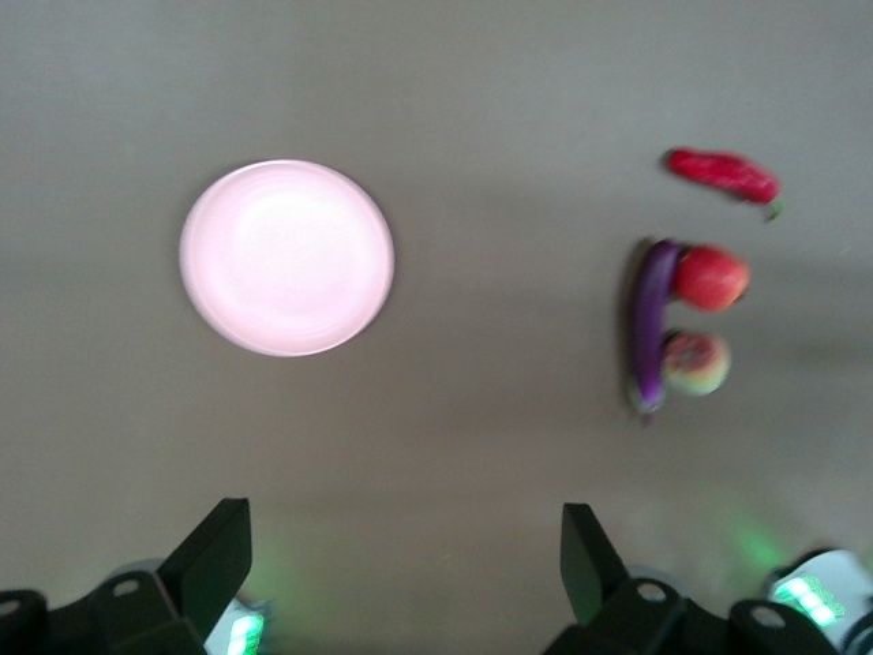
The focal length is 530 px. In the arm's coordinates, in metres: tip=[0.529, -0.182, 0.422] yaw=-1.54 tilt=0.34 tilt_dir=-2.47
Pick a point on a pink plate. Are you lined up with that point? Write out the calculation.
Pink plate: at (287, 253)
Spot straight below the gripper: (346, 257)
Offset right in the image ≈ -0.060 m
Offset up in the image ≈ 0.009 m
Image right, in the arm's axes = (cos(yaw), sin(yaw)) = (cos(-1.54), sin(-1.54)) = (0.031, -1.000)
Image up, in the arm's axes = (-sin(yaw), cos(yaw)) = (1.000, 0.031)
Move = offset right × image right + offset up × image up = -0.060 × (0.031, -1.000) + 0.009 × (1.000, 0.031) = (0.007, 0.060) m
Goal = tip + move = (0.529, -0.182) + (0.007, 0.060) = (0.536, -0.122) m
Distance to move = √(0.007² + 0.060²) = 0.060 m
Lined up (within 0.02 m)? 0.060 ≥ 0.02, so no
